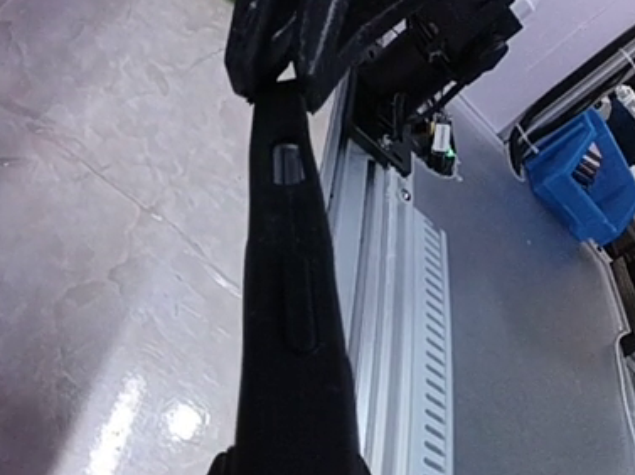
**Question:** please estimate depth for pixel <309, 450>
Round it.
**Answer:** It's 5 centimetres away.

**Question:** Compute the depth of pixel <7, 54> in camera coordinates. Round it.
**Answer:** Around 25 centimetres.

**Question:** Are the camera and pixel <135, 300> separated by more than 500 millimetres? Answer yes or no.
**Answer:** No.

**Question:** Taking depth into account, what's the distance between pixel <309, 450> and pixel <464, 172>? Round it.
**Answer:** 56 centimetres

